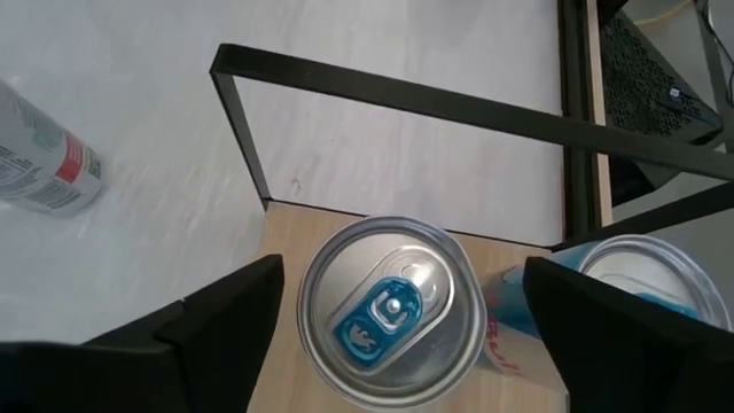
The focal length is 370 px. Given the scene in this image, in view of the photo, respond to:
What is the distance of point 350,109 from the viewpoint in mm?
329

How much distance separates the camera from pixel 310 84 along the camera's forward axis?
4.57 inches

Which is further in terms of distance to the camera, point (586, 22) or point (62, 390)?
point (586, 22)

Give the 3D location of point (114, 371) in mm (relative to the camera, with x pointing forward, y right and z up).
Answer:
(45, -32, -20)

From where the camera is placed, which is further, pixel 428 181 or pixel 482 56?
pixel 482 56

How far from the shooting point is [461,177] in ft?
1.062

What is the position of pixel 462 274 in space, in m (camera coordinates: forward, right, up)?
(0.134, 0.033, -0.024)

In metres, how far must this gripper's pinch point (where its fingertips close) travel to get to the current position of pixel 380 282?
0.021

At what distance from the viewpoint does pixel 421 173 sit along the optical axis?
0.319 metres

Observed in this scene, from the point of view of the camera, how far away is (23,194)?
22.2 centimetres

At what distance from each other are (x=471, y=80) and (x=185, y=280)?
0.306 metres

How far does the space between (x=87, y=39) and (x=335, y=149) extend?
0.764ft

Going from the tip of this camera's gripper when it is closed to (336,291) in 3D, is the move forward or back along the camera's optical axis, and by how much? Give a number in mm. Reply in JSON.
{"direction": "forward", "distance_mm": 21}

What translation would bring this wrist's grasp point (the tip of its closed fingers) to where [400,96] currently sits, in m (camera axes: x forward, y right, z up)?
(0.010, -0.001, 0.054)

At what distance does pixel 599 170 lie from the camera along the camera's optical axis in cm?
32.7

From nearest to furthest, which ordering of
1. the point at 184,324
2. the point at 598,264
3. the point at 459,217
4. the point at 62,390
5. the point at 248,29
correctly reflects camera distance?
the point at 62,390, the point at 184,324, the point at 598,264, the point at 459,217, the point at 248,29

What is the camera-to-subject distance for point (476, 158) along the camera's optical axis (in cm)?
33.2

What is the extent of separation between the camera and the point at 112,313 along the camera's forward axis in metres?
0.249

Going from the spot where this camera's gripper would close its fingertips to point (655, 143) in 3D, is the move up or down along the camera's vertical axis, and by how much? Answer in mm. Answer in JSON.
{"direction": "up", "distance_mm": 41}

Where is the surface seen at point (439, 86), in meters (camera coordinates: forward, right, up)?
(0.352, 0.065, 0.115)

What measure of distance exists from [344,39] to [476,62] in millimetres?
133

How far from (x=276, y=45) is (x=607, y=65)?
66.5 cm

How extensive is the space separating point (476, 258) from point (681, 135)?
0.718 metres

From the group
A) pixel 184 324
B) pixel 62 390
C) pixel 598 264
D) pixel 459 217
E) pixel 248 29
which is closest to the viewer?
pixel 62 390

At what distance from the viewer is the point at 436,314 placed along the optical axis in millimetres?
128

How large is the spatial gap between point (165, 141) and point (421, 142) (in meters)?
0.212

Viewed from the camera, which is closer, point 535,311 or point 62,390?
point 62,390
